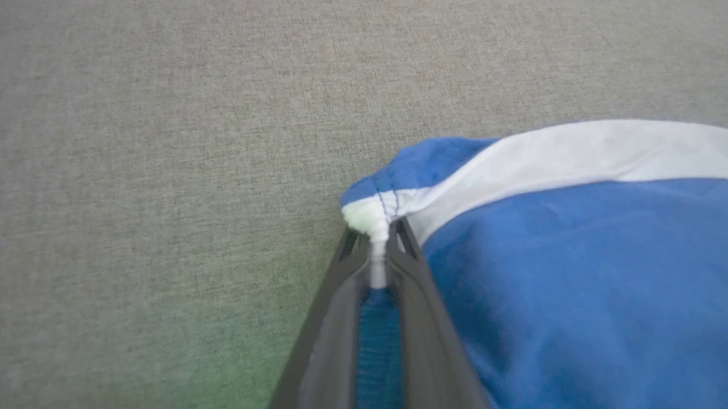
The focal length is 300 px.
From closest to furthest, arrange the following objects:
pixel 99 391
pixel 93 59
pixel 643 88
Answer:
pixel 99 391
pixel 93 59
pixel 643 88

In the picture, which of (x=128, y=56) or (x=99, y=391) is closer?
(x=99, y=391)

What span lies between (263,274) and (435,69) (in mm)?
119

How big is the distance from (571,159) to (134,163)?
0.183 m

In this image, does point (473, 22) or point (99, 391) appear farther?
point (473, 22)

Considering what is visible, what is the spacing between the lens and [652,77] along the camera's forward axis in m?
0.158

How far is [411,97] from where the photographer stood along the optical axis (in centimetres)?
13.4

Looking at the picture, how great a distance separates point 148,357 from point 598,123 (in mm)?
206

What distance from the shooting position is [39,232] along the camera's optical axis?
10.1cm

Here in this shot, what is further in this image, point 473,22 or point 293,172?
point 473,22

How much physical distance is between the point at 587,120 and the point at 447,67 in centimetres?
7.4

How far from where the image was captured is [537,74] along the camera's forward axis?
147 mm

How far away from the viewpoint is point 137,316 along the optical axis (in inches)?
3.84

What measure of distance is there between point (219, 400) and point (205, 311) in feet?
0.092

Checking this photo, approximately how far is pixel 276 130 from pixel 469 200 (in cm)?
8.4

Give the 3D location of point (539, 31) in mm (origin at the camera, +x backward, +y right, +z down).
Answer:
(-158, 98, -96)

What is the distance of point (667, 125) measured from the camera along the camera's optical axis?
0.454 feet

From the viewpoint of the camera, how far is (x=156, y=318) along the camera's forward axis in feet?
0.322

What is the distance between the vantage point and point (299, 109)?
12.6 centimetres

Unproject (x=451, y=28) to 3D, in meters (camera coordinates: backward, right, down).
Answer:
(-0.151, 0.046, -0.093)

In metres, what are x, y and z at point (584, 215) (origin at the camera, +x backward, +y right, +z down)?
(-0.123, 0.093, 0.005)

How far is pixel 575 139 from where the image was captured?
13.3 centimetres

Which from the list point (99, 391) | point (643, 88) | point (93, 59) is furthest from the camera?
point (643, 88)
